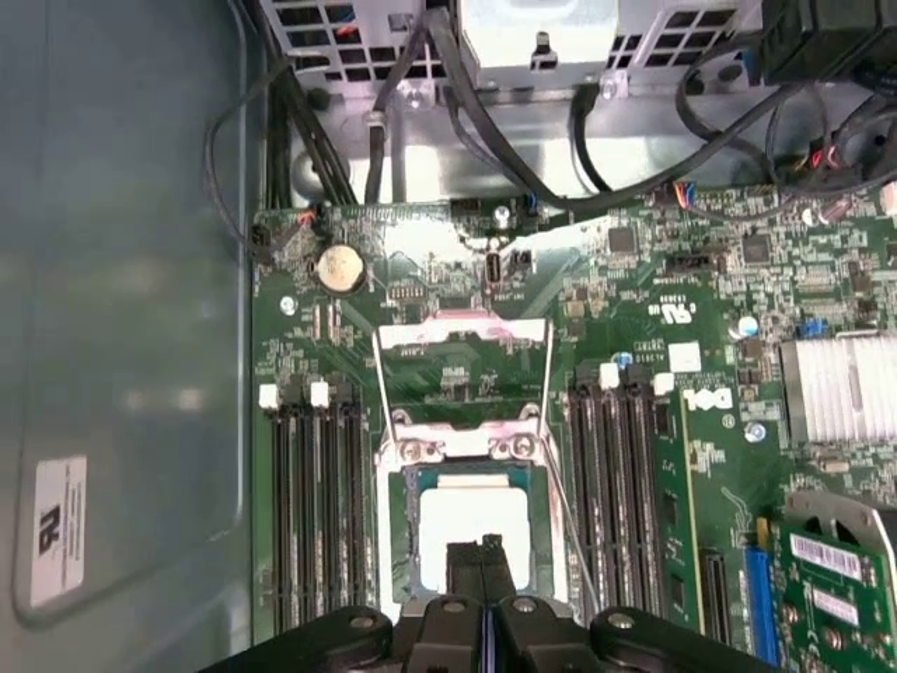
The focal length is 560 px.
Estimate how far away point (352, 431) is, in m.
0.231
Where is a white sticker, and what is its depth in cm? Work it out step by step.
Location: (60, 487)
Opposite edges: (56, 597), (60, 459)
Size in the image = √((60 - 56)² + (597 - 459)²) = 138 px
Actual size ≈ 3.0 cm
Depth = focal length × actual size / size in the image = 560 × 3.0 / 138 = 12.2 cm
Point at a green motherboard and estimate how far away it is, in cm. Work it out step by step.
Location: (586, 365)
Opposite edges: (253, 427), (787, 424)
Size in the image = √((787 - 253)² + (427 - 424)²) = 534 px
Actual size ≈ 22.5 cm
Depth = focal length × actual size / size in the image = 560 × 22.5 / 534 = 23.6 cm
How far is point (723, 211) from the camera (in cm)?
24.4
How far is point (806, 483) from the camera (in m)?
0.227
